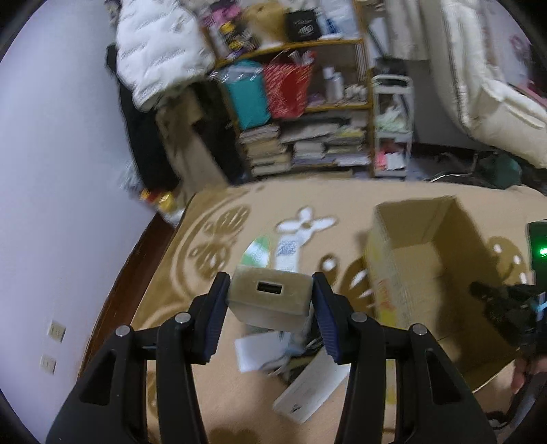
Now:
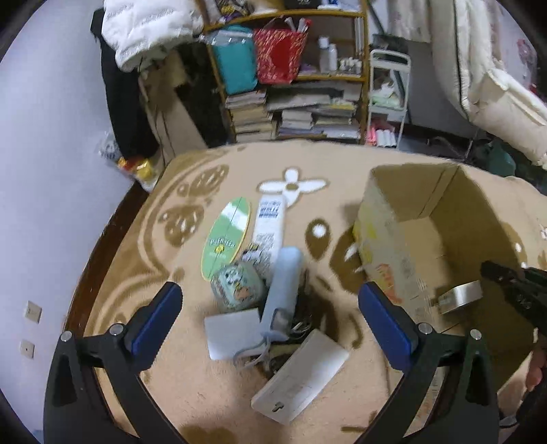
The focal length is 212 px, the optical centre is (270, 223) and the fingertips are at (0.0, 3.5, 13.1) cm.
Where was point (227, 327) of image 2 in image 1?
[254, 346]
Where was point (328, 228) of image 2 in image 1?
[337, 261]
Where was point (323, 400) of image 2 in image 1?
[333, 402]
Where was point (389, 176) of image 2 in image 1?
[392, 211]
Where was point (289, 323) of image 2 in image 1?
[305, 340]
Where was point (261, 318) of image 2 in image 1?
[281, 337]
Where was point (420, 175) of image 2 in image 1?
[419, 208]
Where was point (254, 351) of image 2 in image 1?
[276, 364]
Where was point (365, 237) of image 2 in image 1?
[372, 265]
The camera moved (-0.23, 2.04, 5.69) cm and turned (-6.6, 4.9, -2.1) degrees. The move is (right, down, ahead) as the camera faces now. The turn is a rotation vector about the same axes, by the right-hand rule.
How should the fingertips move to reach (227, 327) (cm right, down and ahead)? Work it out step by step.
Same point in image 1: (254, 346)
Lens distortion: too large to triangulate
Estimated depth ≈ 20.3 cm
Right of the camera ≈ -4.6 cm
Down from the camera ≈ 11.2 cm
From the fingertips = (right, down, depth) - fingertips = (-4.6, 11.2, 20.3) - (0.0, 3.5, 13.1) = (-4.6, 7.7, 7.2) cm
Is that point where the fingertips would close? no
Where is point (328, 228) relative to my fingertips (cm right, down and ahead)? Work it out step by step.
Same point in image 1: (337, 261)
Lens distortion: too large to triangulate
Estimated depth ≈ 28.5 cm
Right of the camera = (x - centre x) * depth / focal length = (328 - 270) * 28.5 / 212 = 7.8 cm
Down from the camera = (y - centre y) * depth / focal length = (228 - 223) * 28.5 / 212 = 0.7 cm
From the fingertips = (right, down, depth) - fingertips = (7.8, 0.7, 28.5) - (0.0, 3.5, 13.1) = (7.8, -2.8, 15.4) cm
Is that point where the fingertips would close? no
